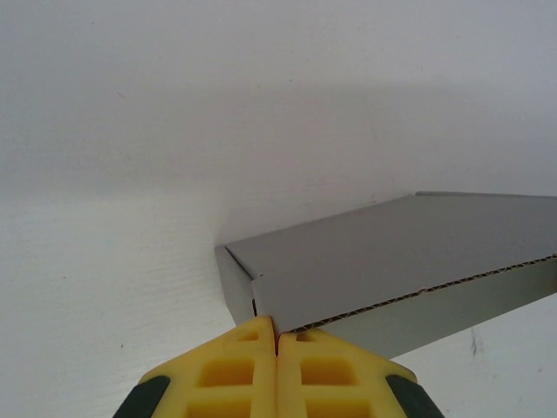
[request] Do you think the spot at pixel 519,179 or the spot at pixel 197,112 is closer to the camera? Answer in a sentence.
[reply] Of the spot at pixel 519,179 and the spot at pixel 197,112, the lower depth value goes to the spot at pixel 197,112.
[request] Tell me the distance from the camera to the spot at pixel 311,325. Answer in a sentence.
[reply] The distance between the lens and the spot at pixel 311,325 is 8.9 centimetres.
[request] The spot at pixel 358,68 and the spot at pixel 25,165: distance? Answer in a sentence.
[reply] The spot at pixel 358,68 and the spot at pixel 25,165 are 21.5 centimetres apart.
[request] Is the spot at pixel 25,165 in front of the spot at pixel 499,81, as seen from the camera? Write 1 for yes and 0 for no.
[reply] 1
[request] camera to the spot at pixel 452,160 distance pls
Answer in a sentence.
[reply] The depth at the spot at pixel 452,160 is 25.8 centimetres.
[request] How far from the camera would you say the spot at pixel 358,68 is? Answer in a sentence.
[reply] Looking through the camera, the spot at pixel 358,68 is about 23.9 centimetres away.
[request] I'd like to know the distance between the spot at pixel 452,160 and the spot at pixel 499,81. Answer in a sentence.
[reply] The estimated distance from the spot at pixel 499,81 to the spot at pixel 452,160 is 7.8 centimetres.
